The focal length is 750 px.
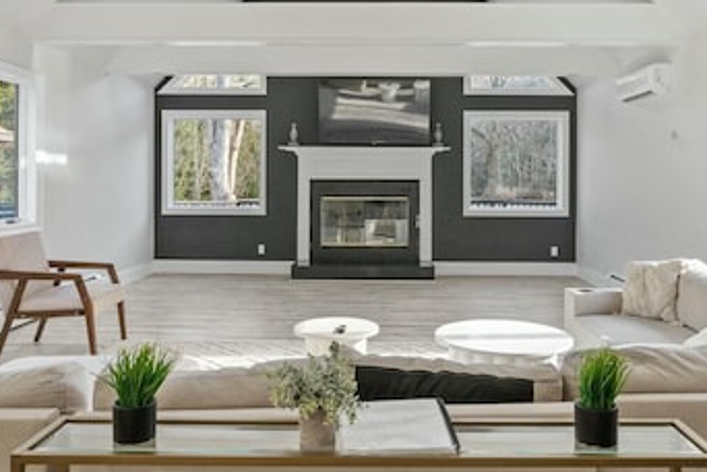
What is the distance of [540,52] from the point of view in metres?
7.62

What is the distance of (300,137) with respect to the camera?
30.6 ft

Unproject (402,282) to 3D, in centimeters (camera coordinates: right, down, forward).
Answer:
(56, 52, 867)

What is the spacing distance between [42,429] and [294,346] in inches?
150

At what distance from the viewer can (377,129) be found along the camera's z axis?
9.07 metres

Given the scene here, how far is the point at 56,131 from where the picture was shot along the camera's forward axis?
679 centimetres

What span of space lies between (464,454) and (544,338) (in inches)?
108

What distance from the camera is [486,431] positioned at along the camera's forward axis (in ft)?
5.57

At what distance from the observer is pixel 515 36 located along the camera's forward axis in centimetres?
593

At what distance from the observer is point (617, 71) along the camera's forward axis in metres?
7.41

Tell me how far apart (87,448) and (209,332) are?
456 centimetres

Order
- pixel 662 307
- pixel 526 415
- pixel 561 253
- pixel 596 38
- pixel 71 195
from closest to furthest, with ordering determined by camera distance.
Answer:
pixel 526 415 → pixel 662 307 → pixel 596 38 → pixel 71 195 → pixel 561 253

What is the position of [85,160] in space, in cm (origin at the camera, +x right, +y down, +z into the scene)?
(-262, -75, 741)

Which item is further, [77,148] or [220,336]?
[77,148]

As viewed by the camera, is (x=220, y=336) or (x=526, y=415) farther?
(x=220, y=336)

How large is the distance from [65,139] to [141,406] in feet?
19.3

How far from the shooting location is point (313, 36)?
20.0 feet

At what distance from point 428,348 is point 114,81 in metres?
4.78

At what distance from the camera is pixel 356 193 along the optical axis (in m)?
9.24

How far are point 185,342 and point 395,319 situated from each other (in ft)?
6.06

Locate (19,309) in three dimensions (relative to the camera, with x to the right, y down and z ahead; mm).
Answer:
(-2188, 469, 5080)

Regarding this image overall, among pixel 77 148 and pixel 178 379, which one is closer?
pixel 178 379

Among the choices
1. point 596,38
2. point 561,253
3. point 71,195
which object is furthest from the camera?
point 561,253
